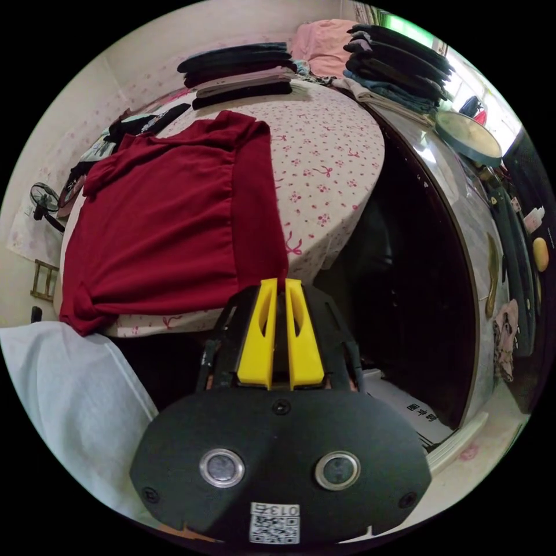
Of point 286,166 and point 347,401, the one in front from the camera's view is point 347,401.
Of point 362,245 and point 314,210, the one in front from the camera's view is point 314,210.
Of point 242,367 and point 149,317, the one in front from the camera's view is point 242,367.
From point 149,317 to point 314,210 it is 10.4 inches.
